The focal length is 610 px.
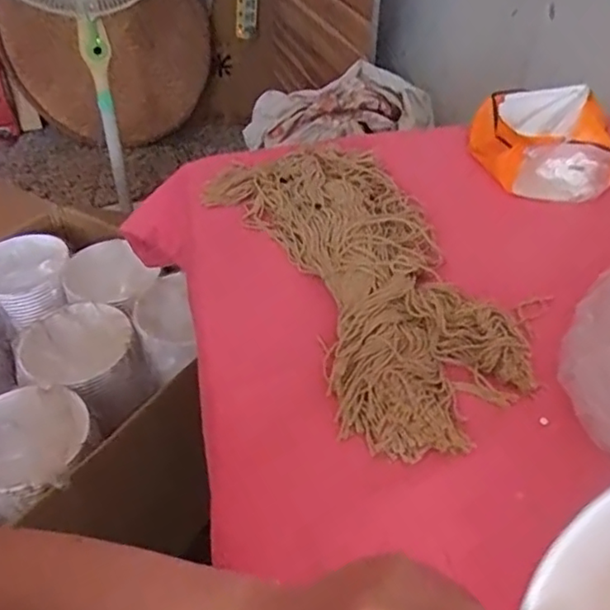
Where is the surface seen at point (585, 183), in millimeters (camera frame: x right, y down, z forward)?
(288, -125, 635)

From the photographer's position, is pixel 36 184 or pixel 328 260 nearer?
pixel 328 260

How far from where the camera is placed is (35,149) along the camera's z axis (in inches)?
93.13

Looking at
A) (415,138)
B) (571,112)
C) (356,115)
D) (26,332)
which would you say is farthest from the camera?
(356,115)

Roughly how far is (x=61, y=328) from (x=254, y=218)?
19.08 inches

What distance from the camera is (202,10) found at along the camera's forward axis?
219.4 cm

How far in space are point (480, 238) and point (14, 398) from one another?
0.651m

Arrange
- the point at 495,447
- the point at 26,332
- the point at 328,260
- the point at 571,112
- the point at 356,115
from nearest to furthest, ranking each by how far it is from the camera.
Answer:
the point at 495,447 → the point at 328,260 → the point at 571,112 → the point at 26,332 → the point at 356,115

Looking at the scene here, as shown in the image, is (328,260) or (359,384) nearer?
(359,384)

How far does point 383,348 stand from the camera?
436 mm

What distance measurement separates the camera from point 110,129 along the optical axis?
1728 millimetres

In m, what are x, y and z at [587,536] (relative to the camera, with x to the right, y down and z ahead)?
(0.094, 0.077, 0.209)

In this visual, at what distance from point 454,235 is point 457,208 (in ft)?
0.119

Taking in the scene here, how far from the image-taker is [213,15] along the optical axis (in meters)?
2.196

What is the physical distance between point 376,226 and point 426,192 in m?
0.231

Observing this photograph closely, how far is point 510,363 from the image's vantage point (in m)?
0.447

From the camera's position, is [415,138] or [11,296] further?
[11,296]

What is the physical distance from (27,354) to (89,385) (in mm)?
124

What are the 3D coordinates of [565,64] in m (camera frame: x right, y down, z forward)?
(0.514, -0.476, 1.218)

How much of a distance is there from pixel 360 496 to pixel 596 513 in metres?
0.202

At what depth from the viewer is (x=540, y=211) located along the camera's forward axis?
0.791m

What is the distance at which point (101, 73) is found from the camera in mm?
1544

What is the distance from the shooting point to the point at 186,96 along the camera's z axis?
233.8 cm
